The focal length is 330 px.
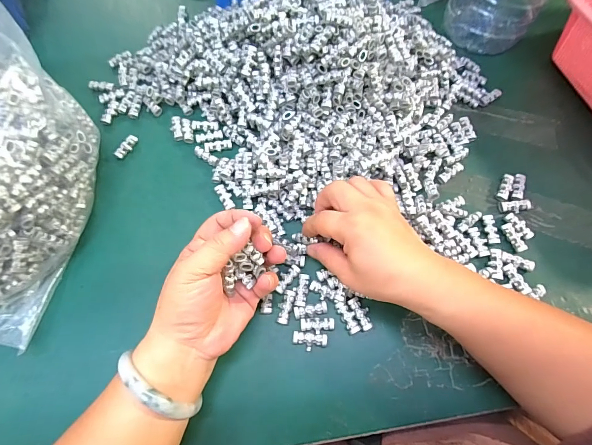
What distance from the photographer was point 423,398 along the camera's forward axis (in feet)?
0.90

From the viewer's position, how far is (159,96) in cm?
38.5

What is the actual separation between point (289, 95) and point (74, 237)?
25.5cm

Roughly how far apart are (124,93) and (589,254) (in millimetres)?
532

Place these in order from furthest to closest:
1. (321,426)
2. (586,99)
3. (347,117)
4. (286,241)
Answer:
(586,99)
(347,117)
(286,241)
(321,426)

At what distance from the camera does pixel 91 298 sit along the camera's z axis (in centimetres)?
30.7

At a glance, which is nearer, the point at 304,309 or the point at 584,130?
the point at 304,309

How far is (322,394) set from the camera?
0.27 m

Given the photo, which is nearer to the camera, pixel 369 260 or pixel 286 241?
pixel 369 260

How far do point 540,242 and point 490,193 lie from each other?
6.6cm

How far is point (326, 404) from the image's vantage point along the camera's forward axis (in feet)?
0.89

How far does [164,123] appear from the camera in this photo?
384 millimetres

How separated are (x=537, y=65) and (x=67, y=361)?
2.018 ft

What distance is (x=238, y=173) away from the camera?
1.122ft

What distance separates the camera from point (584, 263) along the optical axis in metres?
0.32

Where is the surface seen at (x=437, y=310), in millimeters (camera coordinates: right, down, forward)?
(104, 64, 239)

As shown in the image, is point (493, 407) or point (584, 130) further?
point (584, 130)

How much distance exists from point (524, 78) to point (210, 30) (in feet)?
1.27

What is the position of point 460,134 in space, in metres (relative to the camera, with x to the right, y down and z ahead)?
(0.186, -0.100, 0.369)

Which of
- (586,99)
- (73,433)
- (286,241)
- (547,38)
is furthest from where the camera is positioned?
(547,38)

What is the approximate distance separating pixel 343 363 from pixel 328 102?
0.26m

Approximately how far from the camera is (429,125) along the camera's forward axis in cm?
37.3

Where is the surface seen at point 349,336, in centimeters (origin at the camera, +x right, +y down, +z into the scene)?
(4.8, 10.2, 29.2)
